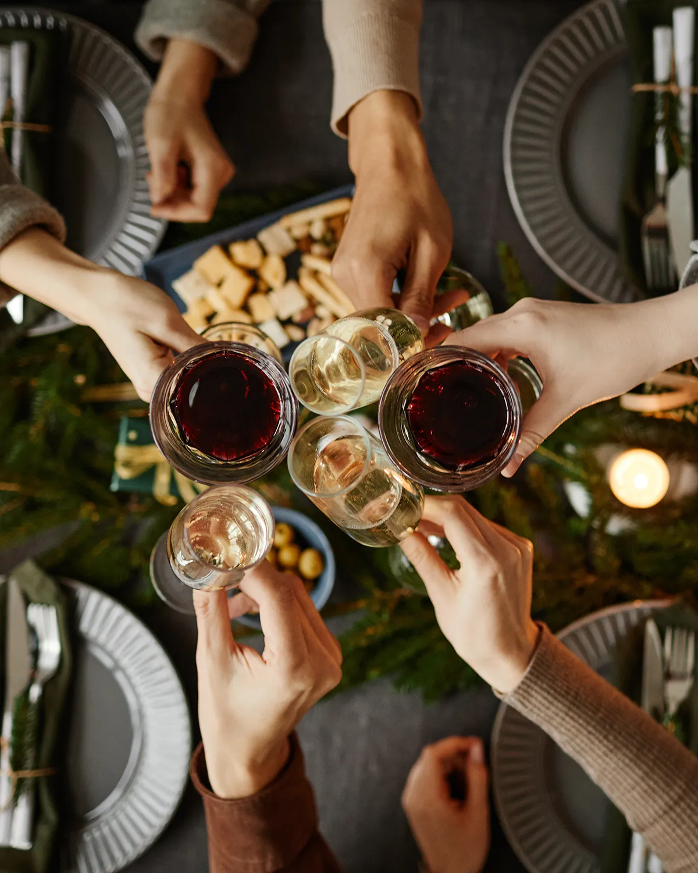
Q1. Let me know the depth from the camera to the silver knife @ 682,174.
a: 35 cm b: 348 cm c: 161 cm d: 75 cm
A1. d

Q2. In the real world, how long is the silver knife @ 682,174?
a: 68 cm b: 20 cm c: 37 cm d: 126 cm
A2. b

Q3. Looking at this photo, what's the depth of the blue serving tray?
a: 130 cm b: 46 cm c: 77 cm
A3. c

